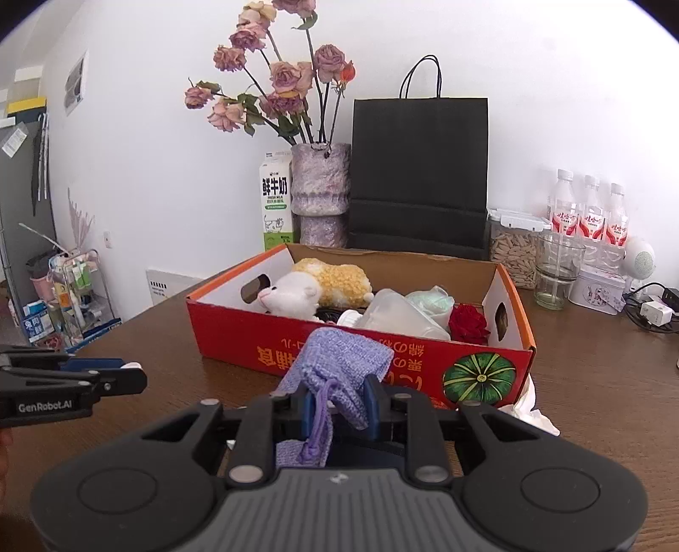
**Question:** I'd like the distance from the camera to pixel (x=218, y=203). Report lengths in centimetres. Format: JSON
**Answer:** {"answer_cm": 85}

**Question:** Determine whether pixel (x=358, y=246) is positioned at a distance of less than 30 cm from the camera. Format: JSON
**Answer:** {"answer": false}

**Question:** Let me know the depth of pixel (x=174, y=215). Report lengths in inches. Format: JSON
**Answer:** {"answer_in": 38}

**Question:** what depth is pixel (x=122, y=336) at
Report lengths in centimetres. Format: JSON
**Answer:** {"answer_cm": 37}

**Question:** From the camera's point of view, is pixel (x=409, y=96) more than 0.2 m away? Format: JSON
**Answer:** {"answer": true}

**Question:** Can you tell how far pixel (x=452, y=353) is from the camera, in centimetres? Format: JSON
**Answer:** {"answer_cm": 22}

